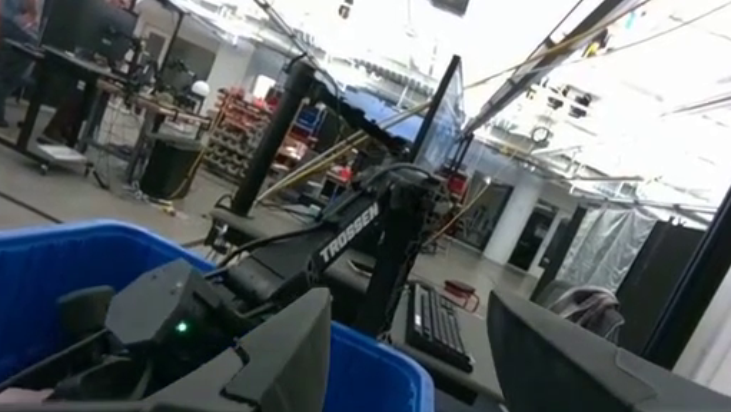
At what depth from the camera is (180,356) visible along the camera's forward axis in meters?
0.369

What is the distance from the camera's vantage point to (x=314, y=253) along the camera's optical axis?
1.559ft

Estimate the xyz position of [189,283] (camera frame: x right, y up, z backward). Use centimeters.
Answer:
(-14.1, -6.3, -37.1)

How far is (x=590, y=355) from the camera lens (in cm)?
7.0

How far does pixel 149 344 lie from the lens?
13.66 inches

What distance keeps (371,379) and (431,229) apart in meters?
0.203

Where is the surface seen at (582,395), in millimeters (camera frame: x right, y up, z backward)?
(32, -28, -66)

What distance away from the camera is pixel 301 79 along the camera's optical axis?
1.032 meters

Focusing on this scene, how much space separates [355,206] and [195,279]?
210mm

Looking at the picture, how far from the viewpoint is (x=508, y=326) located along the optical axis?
91 millimetres

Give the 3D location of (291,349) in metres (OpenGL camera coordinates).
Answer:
(-0.012, -0.023, -0.073)

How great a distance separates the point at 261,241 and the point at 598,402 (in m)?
0.455

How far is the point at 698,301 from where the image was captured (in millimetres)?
550

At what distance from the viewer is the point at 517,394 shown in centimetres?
8.8

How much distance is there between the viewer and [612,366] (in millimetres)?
66
